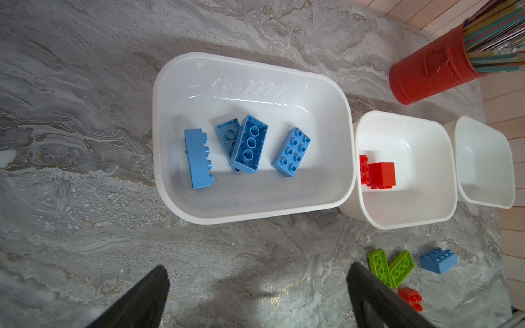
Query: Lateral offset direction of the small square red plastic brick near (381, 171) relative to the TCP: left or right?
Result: Right, I think.
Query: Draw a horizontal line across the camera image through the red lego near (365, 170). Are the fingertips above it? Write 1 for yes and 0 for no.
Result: 0.
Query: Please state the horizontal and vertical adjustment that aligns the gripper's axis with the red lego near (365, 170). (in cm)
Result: The gripper should go 18.1 cm right and 5.4 cm down.
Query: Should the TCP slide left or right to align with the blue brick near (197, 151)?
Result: Left!
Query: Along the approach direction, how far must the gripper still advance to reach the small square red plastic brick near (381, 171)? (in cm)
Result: That'd be 21.1 cm.
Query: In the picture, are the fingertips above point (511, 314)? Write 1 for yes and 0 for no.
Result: 1.
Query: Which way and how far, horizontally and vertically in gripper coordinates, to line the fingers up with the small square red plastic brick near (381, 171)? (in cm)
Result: It's 21.0 cm right and 5.7 cm down.
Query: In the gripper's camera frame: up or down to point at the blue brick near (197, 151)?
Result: Up, in its own frame.
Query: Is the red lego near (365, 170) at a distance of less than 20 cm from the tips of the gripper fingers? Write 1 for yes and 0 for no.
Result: 0
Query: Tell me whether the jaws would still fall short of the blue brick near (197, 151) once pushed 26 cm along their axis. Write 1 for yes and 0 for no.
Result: 0
